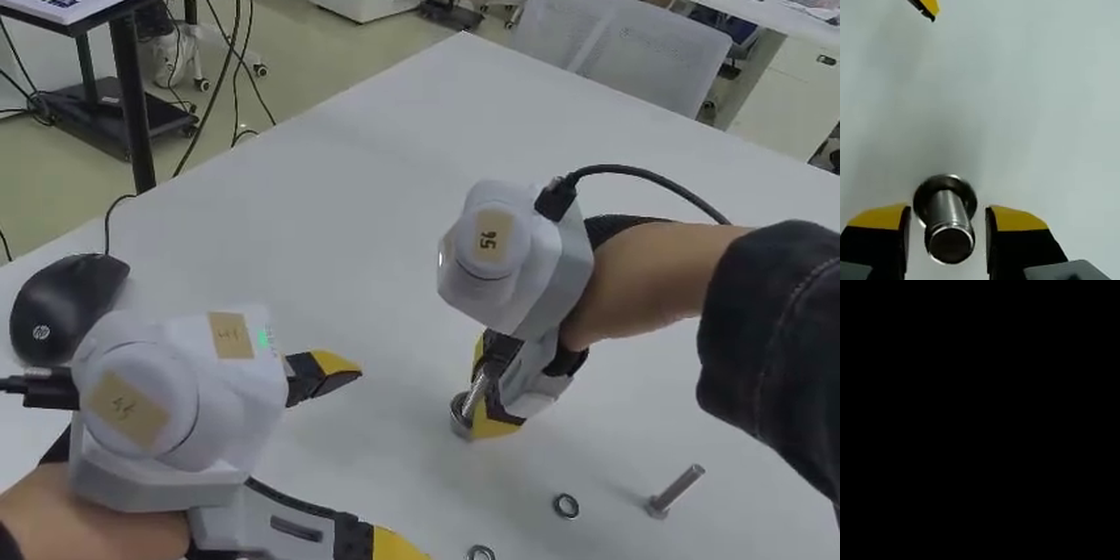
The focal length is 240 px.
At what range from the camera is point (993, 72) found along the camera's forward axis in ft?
0.493

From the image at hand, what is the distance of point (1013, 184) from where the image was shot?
15.5 cm

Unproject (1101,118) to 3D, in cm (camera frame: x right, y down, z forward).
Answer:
(9.5, -1.3, 16.7)

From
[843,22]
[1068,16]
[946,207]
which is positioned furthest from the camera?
[1068,16]

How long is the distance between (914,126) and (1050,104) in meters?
0.092

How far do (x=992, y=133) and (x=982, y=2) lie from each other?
0.091 meters

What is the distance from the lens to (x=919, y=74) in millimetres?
142

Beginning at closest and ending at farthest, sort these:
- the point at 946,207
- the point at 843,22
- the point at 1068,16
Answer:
the point at 946,207 → the point at 843,22 → the point at 1068,16

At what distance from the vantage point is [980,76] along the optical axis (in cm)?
14.9

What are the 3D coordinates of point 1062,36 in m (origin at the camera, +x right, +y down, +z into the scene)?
(0.064, -0.074, 0.160)

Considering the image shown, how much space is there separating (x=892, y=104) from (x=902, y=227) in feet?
0.269

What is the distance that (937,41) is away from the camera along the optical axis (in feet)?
0.469

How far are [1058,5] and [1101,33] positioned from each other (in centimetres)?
4.4

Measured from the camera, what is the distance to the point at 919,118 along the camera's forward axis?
14.2 centimetres

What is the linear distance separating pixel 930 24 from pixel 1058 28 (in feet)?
0.313

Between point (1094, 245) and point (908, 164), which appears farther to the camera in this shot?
point (1094, 245)

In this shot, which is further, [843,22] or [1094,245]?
[1094,245]

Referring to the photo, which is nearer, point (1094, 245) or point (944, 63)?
point (944, 63)

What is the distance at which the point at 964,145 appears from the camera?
0.148 m

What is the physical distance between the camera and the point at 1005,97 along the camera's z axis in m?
0.152

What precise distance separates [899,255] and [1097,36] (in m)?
0.198

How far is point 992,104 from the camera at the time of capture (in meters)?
0.151

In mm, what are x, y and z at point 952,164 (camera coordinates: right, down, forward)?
(-16, 15, 147)
